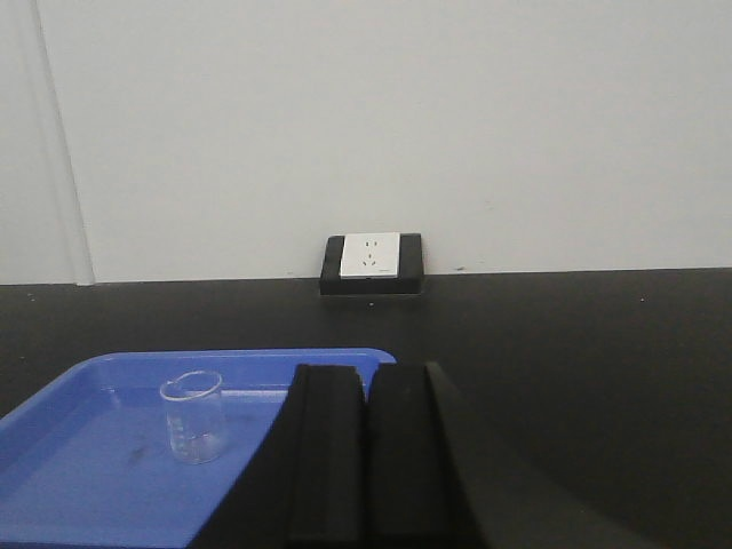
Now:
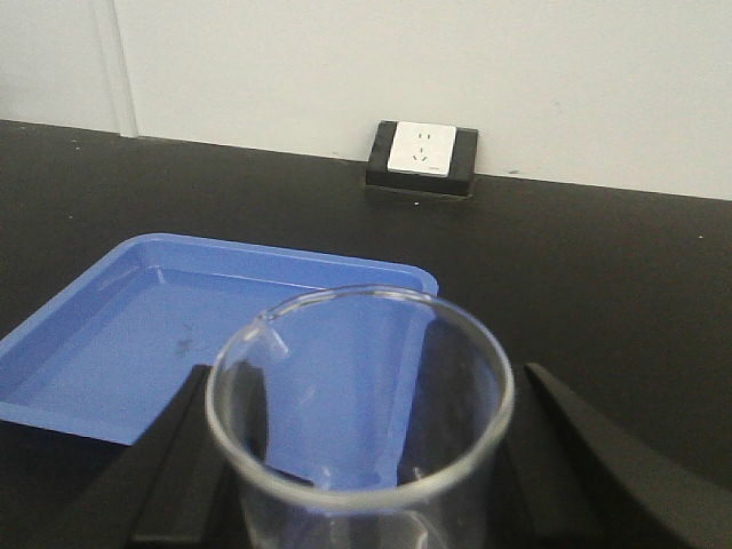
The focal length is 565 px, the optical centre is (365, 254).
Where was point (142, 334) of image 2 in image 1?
[93, 449]
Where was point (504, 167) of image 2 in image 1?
[451, 265]
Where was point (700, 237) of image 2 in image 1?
[642, 300]
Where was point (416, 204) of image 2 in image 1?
[371, 304]
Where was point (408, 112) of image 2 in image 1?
[354, 226]
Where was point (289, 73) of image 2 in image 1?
[240, 205]
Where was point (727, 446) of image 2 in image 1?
[702, 467]
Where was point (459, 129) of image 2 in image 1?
[402, 234]
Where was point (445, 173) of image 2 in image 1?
[395, 273]
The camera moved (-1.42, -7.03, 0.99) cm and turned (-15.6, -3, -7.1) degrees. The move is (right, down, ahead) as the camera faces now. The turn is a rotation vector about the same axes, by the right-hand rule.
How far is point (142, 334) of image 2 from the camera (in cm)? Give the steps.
Match in image 1: (93, 449)
Lens distortion: small
Corrected for the turn = (93, 449) rotated by (15.6, 3, 7.1) degrees = (129, 255)
Shift in y = 255 − 334 = -79 px
Pixels from centre = 255 − 254 = 1 px
Depth = (focal length × move down − pixels from centre × move ahead) / shift = (565 × (-7.03) − 1 × 0.99) / (-79) = (-3971.95 − 0.99) / (-79) = -3972.94 / (-79) = 50.3 cm
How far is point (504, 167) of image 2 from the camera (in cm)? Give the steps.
Match in image 1: (451, 265)
Lens distortion: small
Corrected for the turn = (451, 265) rotated by (15.6, 3, 7.1) degrees = (492, 121)
Shift in y = 121 − 167 = -46 px
Pixels from centre = 121 − 254 = -133 px
Depth = (focal length × move down − pixels from centre × move ahead) / shift = (565 × (-7.03) − (-133) × 0.99) / (-46) = (-3971.95 − (-131.67)) / (-46) = -3840.28 / (-46) = 83.5 cm
